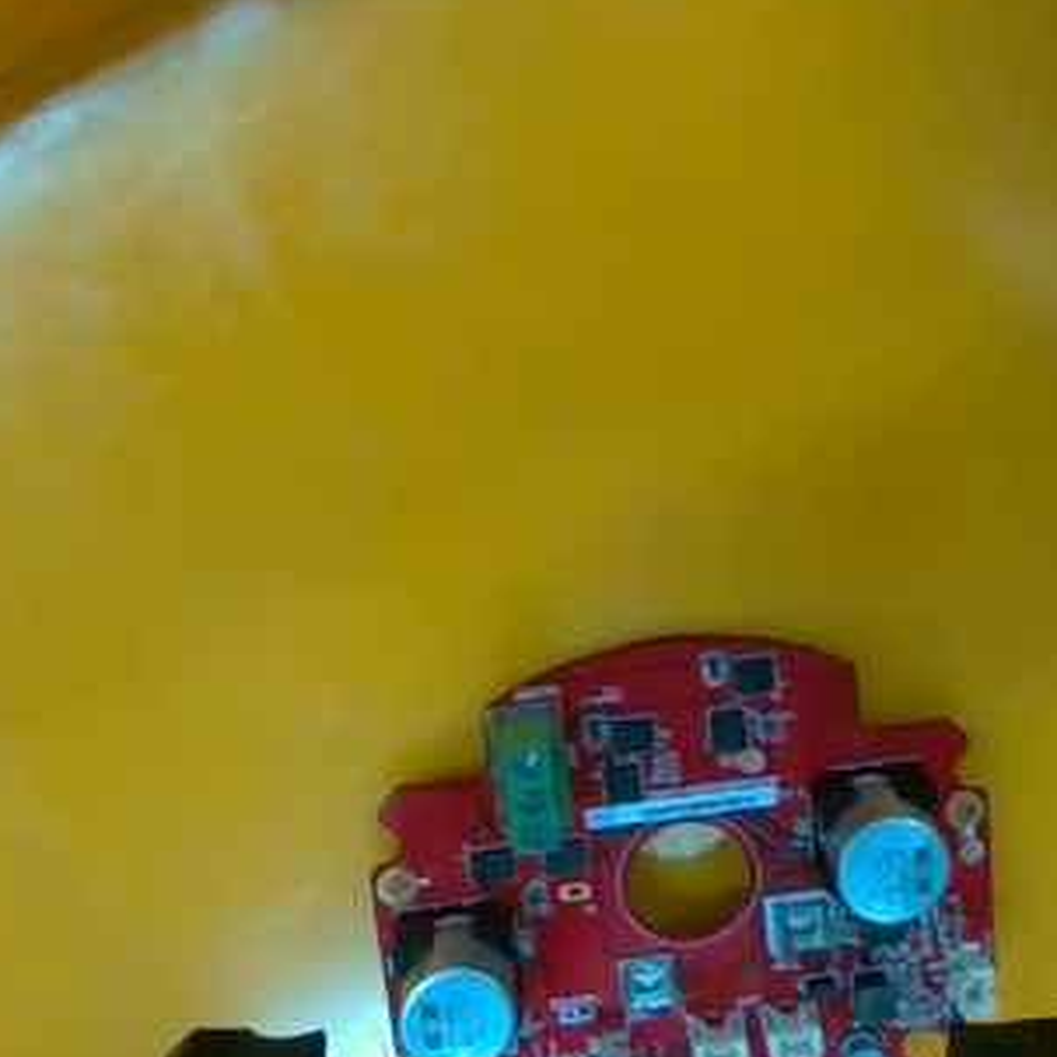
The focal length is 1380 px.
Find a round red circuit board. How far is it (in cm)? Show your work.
Location: (691, 967)
Edge pixels: (376, 918), (992, 918)
Span in pixels = 992 - 376 = 616 px
Physical span: about 9.2 cm
Depth = focal length * physical span / span in pixels = 1380 * 9.2 / 616 = 20.6 cm
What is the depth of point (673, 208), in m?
0.176
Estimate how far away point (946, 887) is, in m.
0.206
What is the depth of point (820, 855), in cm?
20.4
